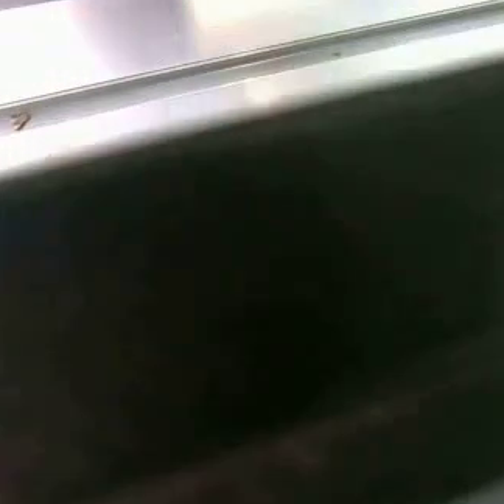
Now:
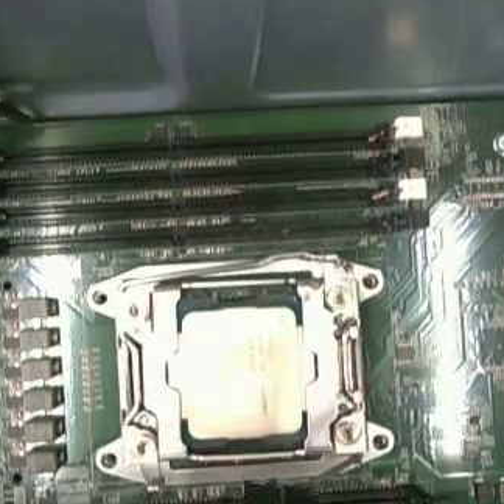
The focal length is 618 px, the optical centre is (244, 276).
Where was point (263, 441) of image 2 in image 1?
out of view
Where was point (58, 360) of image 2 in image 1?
out of view
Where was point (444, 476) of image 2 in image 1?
out of view
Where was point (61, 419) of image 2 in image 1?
out of view
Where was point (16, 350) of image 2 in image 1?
out of view
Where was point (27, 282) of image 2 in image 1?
out of view
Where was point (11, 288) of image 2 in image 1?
out of view
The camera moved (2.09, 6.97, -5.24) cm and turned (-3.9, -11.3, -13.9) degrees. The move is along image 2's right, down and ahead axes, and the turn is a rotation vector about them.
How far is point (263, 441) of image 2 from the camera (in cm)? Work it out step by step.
Match in image 1: out of view, so can't triangulate
Depth ≈ 21.0 cm
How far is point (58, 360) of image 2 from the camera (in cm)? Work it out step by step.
Match in image 1: out of view, so can't triangulate
Depth ≈ 21.5 cm
